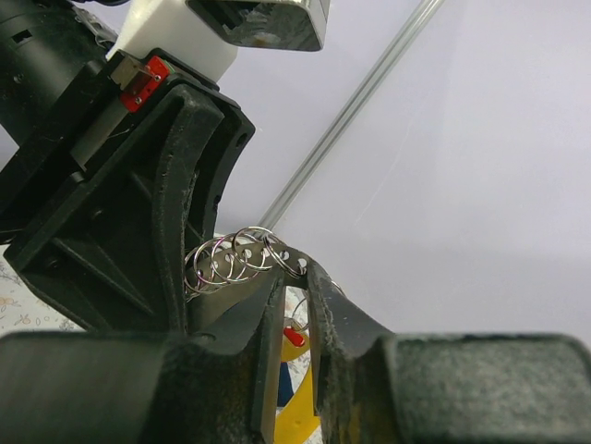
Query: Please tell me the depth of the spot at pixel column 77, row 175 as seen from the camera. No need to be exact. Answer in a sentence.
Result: The distance from the camera to the spot at pixel column 77, row 175 is 13 cm.
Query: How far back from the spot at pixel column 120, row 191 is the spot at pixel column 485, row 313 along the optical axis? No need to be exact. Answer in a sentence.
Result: Measured from the camera, the spot at pixel column 485, row 313 sits behind the spot at pixel column 120, row 191 by 52 cm.
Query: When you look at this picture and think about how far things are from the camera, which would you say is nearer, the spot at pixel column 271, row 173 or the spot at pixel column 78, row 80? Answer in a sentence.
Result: Between the spot at pixel column 271, row 173 and the spot at pixel column 78, row 80, the one closer to the camera is the spot at pixel column 78, row 80.
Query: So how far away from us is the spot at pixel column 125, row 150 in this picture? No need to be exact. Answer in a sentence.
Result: The spot at pixel column 125, row 150 has a depth from the camera of 12 cm.
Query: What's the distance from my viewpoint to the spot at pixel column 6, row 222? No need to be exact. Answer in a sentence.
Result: The distance between the camera and the spot at pixel column 6, row 222 comes out to 13 cm.
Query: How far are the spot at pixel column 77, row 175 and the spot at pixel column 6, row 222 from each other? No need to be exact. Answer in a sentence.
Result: As the crow flies, the spot at pixel column 77, row 175 to the spot at pixel column 6, row 222 is 3 cm.
